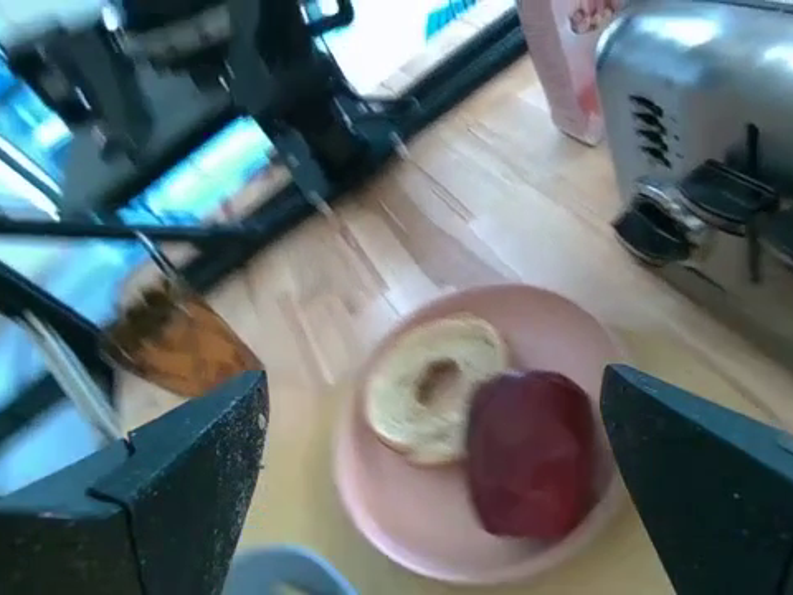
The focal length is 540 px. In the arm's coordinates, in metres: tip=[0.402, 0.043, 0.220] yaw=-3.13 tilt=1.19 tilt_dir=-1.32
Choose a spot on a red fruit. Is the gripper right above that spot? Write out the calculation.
Red fruit: pixel (531, 427)
Spot straight below the gripper: below the picture
Offset right in the picture ≈ -0.017 m
Offset up in the picture ≈ 0.074 m
Picture right, in the arm's axes = (cos(yaw), sin(yaw)) = (cos(-3.13), sin(-3.13)) = (-1.000, -0.012)
Picture up, in the arm's axes = (-sin(yaw), cos(yaw)) = (0.012, -1.000)
Move = offset right · picture right + offset up · picture up = -0.017 · (-1.000, -0.012) + 0.074 · (0.012, -1.000) = (0.018, -0.074) m
Target = tip + move = (0.402, 0.043) + (0.018, -0.074) = (0.420, -0.031) m
Length of the move = √(0.018² + (-0.074)²) = 0.076 m
Lined up (within 0.02 m)? 0.076 ≥ 0.02, so no
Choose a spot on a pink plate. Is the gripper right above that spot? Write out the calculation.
Pink plate: pixel (405, 501)
Spot straight below the gripper: below the picture
Offset right in the picture ≈ -0.118 m
Offset up in the picture ≈ 0.079 m
Picture right, in the arm's axes = (cos(yaw), sin(yaw)) = (cos(-3.13), sin(-3.13)) = (-1.000, -0.012)
Picture up, in the arm's axes = (-sin(yaw), cos(yaw)) = (0.012, -1.000)
Move = offset right · picture right + offset up · picture up = -0.118 · (-1.000, -0.012) + 0.079 · (0.012, -1.000) = (0.119, -0.078) m
Target = tip + move = (0.402, 0.043) + (0.119, -0.078) = (0.521, -0.035) m
Length of the move = √(0.119² + (-0.078)²) = 0.142 m
Lined up (within 0.02 m)? 0.142 ≥ 0.02, so no
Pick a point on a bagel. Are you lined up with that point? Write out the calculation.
Bagel: pixel (432, 369)
Spot straight below the gripper: below the picture
Offset right in the picture ≈ -0.087 m
Offset up in the picture ≈ 0.162 m
Picture right, in the arm's axes = (cos(yaw), sin(yaw)) = (cos(-3.13), sin(-3.13)) = (-1.000, -0.012)
Picture up, in the arm's axes = (-sin(yaw), cos(yaw)) = (0.012, -1.000)
Move = offset right · picture right + offset up · picture up = -0.087 · (-1.000, -0.012) + 0.162 · (0.012, -1.000) = (0.089, -0.161) m
Target = tip + move = (0.402, 0.043) + (0.089, -0.161) = (0.491, -0.118) m
Length of the move = √(0.089² + (-0.161)²) = 0.184 m
Lined up (within 0.02 m)? 0.184 ≥ 0.02, so no
